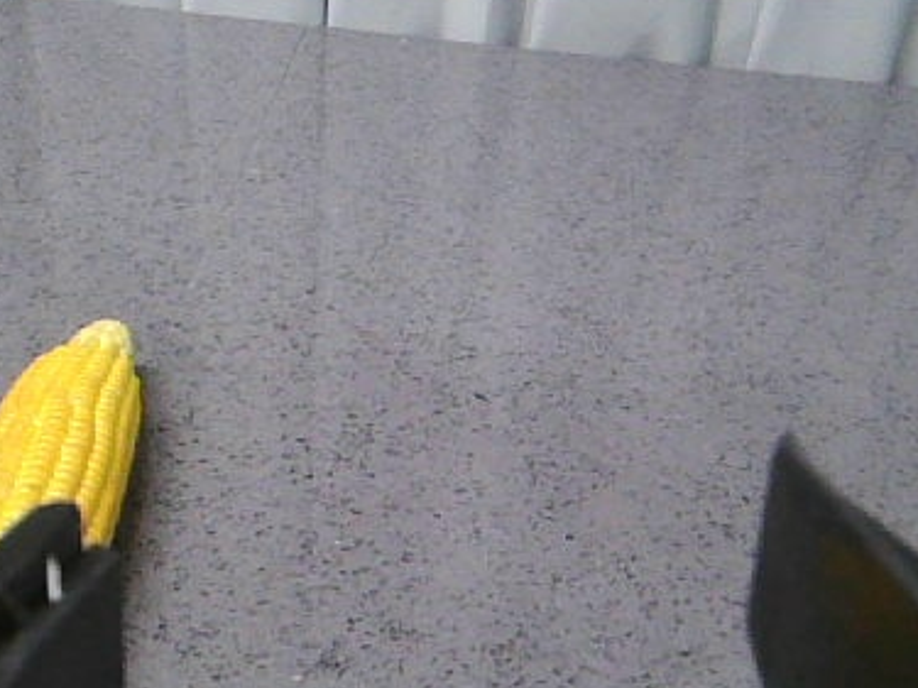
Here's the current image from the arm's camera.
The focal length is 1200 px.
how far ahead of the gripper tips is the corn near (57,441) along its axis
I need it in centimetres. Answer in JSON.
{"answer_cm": 20.8}
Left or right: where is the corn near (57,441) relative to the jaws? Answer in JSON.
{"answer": "left"}
